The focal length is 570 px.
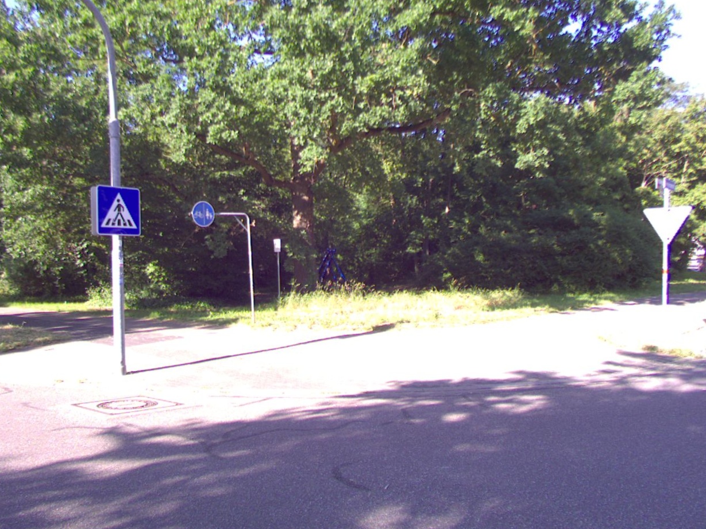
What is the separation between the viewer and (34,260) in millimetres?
26492

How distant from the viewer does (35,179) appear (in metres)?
21.0

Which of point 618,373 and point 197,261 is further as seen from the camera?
point 197,261

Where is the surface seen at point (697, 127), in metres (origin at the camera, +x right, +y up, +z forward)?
(21.73, 8.51, 39.51)

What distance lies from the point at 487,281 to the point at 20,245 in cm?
2169

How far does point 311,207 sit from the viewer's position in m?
23.7

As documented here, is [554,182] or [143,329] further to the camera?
[554,182]

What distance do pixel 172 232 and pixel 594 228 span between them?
20.2 metres

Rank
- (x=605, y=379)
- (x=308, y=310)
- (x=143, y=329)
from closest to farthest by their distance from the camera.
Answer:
1. (x=605, y=379)
2. (x=143, y=329)
3. (x=308, y=310)

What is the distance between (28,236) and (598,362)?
23.9 meters

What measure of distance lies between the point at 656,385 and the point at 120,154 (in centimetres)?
1590

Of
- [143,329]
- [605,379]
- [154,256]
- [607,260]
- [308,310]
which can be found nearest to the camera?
[605,379]

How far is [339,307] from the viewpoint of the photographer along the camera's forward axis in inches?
735

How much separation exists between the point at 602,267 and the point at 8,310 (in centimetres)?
2624

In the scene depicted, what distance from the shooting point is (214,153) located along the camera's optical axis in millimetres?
23122

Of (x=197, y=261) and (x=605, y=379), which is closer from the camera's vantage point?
(x=605, y=379)

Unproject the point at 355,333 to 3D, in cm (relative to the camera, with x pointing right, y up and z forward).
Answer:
(3, -157, 1340)

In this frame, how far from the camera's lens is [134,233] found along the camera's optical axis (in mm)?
8841

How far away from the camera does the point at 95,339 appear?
496 inches

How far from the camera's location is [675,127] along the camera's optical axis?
40402mm

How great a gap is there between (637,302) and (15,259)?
86.1 ft

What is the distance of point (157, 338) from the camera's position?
12969 mm

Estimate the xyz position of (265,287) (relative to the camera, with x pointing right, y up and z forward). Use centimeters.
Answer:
(-707, -182, 4504)
